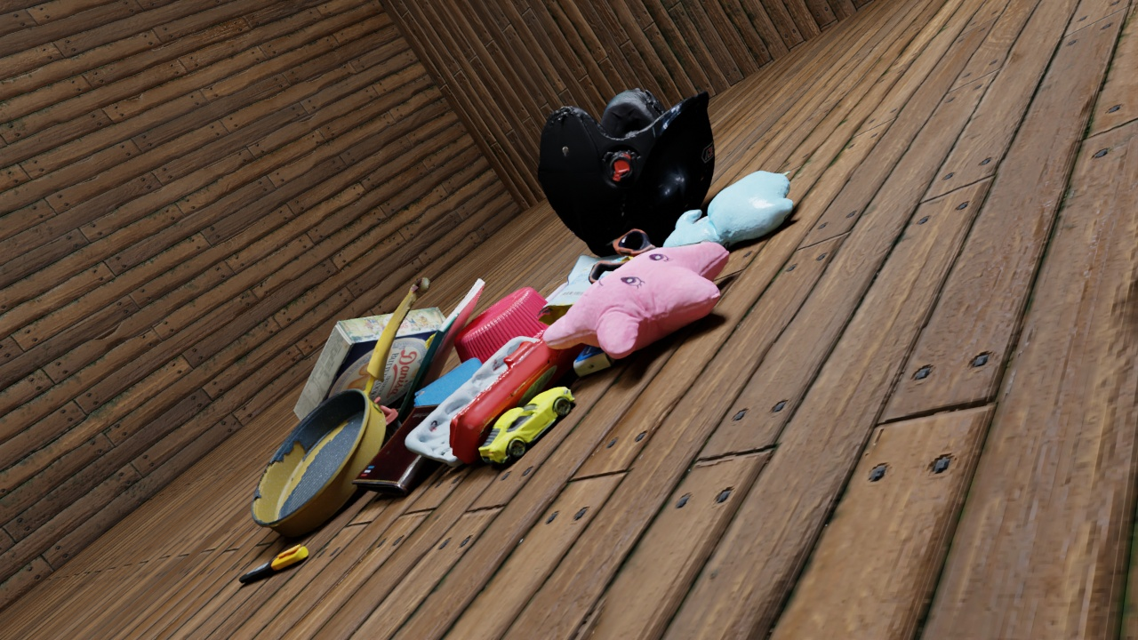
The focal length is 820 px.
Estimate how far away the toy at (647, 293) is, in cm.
78.2
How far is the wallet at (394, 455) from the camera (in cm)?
89.6
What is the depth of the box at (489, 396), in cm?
84.6
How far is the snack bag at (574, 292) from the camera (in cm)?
108.1
